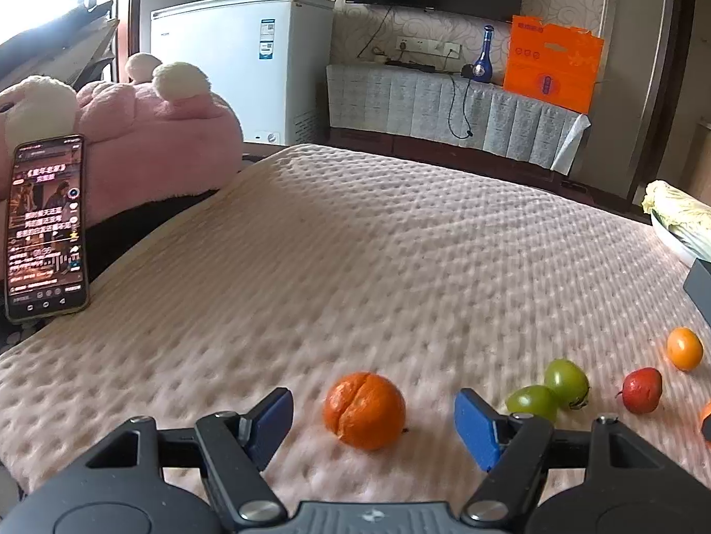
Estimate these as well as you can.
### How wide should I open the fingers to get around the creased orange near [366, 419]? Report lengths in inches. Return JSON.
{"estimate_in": 1.6}

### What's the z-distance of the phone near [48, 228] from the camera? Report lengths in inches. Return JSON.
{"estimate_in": 8.9}

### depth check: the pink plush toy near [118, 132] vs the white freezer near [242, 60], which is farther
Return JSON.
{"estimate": "white freezer"}

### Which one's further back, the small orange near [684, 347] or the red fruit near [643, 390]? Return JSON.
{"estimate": "small orange"}

